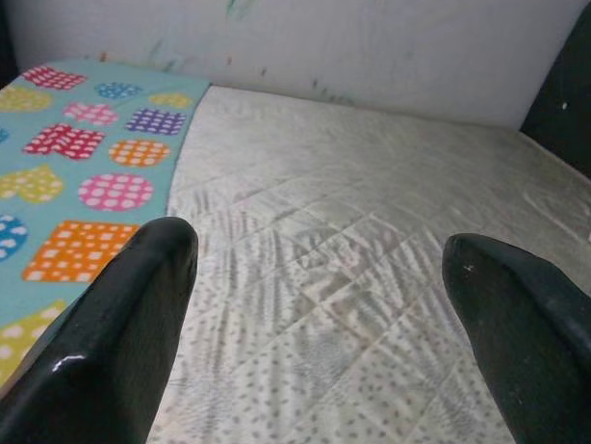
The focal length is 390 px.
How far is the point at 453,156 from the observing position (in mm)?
1194

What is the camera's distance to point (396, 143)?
3.939ft

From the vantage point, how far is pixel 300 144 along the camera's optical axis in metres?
1.059

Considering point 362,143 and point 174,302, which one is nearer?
point 174,302

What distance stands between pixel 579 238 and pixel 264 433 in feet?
2.870

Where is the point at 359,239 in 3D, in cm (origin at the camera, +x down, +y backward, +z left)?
(3.3, -75.1, -12.2)

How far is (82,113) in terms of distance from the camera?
968 mm

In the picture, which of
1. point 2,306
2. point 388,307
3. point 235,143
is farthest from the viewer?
point 235,143

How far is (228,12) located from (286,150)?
0.570 metres

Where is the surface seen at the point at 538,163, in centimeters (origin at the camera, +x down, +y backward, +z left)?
(-19.1, -127.9, -79.1)

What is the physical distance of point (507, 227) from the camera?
2.932 ft

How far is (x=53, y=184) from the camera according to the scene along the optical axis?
0.727 metres

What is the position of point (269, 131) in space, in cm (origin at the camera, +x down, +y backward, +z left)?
(-25.0, -109.7, 7.0)

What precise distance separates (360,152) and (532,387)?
105.1 cm

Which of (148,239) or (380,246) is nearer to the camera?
(148,239)

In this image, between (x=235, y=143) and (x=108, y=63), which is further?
(x=108, y=63)

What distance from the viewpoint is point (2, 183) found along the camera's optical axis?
0.701 meters

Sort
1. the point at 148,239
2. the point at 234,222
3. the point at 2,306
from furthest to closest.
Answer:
the point at 234,222 → the point at 2,306 → the point at 148,239

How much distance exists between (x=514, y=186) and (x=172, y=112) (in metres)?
0.966

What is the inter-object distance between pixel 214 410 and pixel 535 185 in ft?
3.589

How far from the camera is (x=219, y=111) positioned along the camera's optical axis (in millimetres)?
1148

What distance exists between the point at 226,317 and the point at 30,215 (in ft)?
1.253

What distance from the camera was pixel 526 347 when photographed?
0.070 meters
